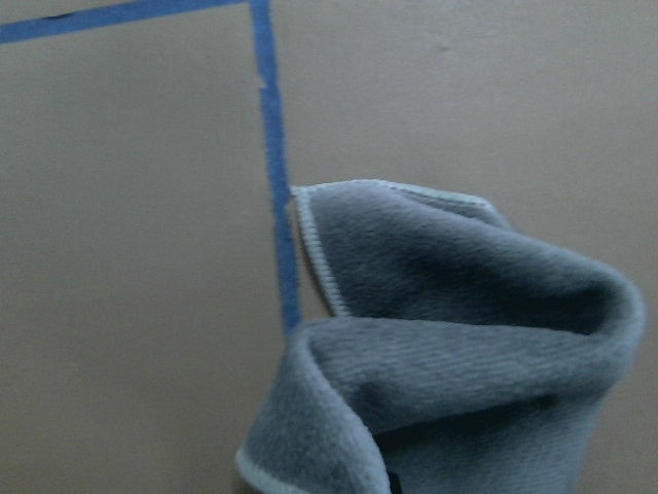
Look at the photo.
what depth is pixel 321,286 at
About 20.8cm
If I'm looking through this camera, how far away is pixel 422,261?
About 19.5cm
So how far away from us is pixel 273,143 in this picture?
About 21.4cm
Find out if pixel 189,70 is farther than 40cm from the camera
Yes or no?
No
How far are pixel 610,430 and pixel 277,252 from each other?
About 15.8cm
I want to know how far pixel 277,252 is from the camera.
About 21.0cm
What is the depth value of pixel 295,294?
About 20.8cm
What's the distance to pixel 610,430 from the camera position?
About 19.6cm
